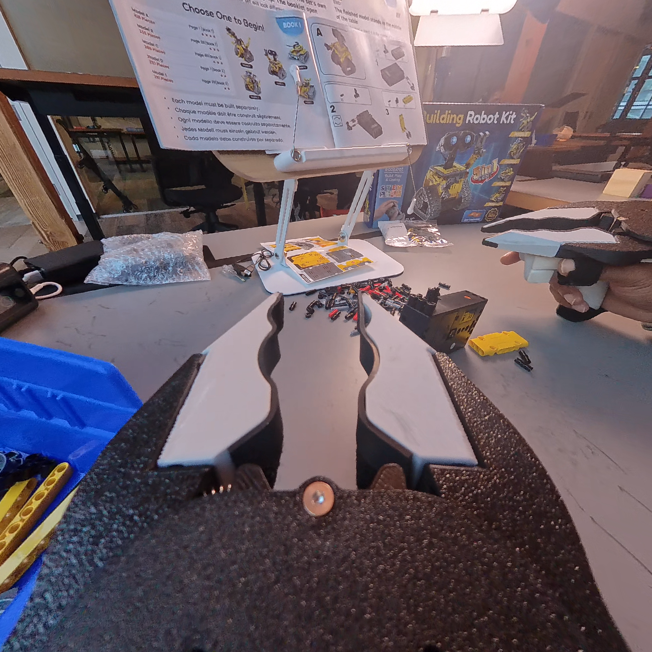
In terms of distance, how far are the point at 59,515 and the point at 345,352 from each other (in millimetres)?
228

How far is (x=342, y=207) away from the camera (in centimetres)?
257.3

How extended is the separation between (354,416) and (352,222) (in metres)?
0.359

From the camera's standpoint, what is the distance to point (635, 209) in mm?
262

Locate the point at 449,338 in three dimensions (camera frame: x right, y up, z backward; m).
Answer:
(0.113, -0.011, -0.252)

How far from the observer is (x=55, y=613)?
4.2 centimetres

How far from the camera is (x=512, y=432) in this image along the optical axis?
6.9 centimetres

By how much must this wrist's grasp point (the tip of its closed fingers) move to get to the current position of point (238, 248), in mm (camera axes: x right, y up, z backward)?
(-164, 132, -362)

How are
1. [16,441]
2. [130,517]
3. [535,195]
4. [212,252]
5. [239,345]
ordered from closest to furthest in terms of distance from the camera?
1. [130,517]
2. [239,345]
3. [16,441]
4. [212,252]
5. [535,195]

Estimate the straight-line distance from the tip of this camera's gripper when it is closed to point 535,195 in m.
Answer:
0.724

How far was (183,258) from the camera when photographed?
1.328 feet

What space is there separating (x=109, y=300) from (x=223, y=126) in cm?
26.6

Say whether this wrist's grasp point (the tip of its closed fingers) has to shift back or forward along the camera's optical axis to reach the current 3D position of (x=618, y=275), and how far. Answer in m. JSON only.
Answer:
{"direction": "forward", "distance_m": 0.113}

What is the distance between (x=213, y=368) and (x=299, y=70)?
0.349 m

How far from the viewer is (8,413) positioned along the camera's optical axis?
16.3 centimetres

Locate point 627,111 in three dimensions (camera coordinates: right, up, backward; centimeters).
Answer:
(273.4, 194.3, -248.2)

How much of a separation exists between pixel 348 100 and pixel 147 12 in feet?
0.654

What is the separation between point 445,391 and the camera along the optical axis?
8.0cm

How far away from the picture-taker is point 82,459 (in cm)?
17.3

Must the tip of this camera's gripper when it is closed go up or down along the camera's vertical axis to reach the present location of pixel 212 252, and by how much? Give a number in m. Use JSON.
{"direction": "up", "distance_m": 0.120}

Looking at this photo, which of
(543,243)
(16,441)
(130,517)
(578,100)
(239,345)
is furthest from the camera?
(578,100)

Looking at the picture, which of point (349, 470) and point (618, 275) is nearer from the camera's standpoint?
point (349, 470)

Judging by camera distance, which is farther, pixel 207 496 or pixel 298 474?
pixel 298 474

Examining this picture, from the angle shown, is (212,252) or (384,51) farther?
(212,252)

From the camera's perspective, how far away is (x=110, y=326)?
1.031ft

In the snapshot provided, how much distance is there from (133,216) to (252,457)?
13.025 feet

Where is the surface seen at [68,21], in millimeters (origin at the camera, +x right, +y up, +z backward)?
(-2172, 2570, -2310)
